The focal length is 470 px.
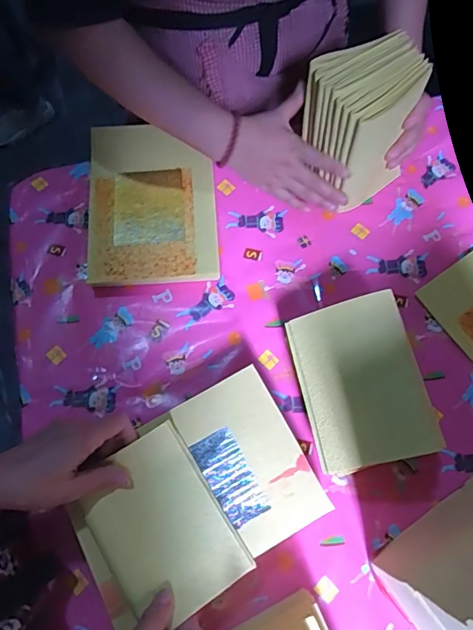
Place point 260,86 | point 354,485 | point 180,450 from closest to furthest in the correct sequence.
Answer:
point 180,450
point 354,485
point 260,86

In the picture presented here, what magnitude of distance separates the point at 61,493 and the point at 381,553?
33.1 centimetres

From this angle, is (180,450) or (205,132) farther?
(205,132)

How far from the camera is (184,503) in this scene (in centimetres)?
45.3

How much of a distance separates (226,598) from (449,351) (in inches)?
14.71

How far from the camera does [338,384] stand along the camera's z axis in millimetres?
474

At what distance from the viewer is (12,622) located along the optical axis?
1.223 ft

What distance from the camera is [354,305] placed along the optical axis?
482 millimetres

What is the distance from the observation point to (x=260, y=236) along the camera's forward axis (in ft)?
2.04

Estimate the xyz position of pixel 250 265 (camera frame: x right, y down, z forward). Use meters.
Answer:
(0.018, -0.065, 0.607)

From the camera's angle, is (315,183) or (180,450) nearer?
(180,450)

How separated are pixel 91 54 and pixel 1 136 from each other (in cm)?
127.5

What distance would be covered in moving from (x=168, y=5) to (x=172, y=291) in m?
0.34

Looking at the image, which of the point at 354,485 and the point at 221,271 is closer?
the point at 354,485

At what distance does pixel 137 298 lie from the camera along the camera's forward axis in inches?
23.26

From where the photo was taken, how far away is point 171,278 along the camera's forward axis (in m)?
0.57

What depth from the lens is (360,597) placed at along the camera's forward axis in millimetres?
480

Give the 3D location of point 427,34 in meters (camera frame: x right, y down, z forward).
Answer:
(0.257, -0.378, 0.629)

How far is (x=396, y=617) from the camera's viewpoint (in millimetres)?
476

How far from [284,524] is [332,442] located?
0.09 meters

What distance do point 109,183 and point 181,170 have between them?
96 millimetres

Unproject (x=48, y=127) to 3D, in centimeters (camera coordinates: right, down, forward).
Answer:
(-63.4, -63.2, 157.9)

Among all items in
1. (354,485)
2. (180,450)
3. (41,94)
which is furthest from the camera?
(41,94)
